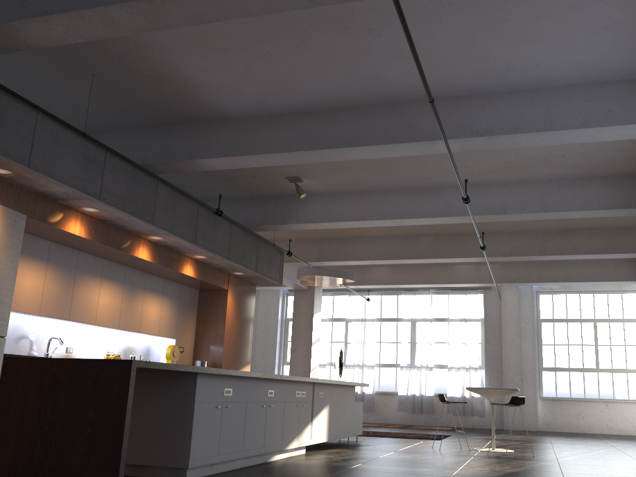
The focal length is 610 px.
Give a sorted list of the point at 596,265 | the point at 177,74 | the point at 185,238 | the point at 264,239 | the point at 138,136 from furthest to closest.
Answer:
1. the point at 596,265
2. the point at 264,239
3. the point at 185,238
4. the point at 138,136
5. the point at 177,74

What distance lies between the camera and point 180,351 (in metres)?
10.1

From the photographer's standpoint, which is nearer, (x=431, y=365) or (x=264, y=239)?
(x=264, y=239)

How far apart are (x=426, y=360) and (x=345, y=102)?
11.7 m

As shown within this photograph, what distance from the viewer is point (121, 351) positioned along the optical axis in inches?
358

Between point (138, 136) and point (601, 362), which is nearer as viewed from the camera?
point (138, 136)

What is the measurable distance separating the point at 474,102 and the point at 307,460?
4.50m

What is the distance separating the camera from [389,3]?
515cm

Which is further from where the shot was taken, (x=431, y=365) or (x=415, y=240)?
(x=431, y=365)

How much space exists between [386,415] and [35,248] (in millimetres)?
12188

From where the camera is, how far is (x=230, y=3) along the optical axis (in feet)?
14.7

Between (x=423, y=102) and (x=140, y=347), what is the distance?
5711mm

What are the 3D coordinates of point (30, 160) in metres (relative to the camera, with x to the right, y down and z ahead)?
(-2.69, -0.73, 5.95)

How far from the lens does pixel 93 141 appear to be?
6.64 m

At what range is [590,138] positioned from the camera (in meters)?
6.29

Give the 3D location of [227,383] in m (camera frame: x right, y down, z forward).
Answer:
(-0.87, 1.41, 6.01)

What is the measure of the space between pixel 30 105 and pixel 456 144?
13.9ft

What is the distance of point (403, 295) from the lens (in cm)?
1801

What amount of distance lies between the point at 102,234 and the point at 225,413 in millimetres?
2951

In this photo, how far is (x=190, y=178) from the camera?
32.0 feet

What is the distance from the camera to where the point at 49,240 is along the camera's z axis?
754 centimetres

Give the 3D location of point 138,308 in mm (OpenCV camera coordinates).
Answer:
(-2612, 1029, 9117)

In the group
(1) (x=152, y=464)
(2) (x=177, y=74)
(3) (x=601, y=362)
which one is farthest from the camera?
(3) (x=601, y=362)
